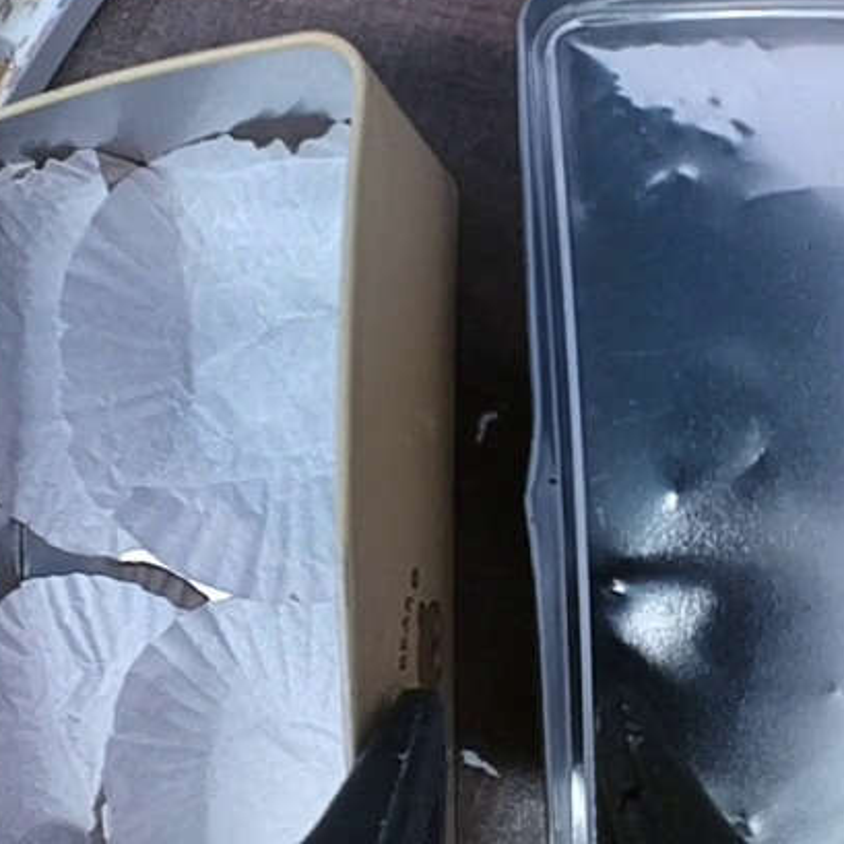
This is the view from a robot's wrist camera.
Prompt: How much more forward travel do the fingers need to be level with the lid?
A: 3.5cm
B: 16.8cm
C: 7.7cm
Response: A

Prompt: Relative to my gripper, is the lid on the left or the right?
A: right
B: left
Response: A

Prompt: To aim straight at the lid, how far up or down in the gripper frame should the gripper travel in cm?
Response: 1.9cm up

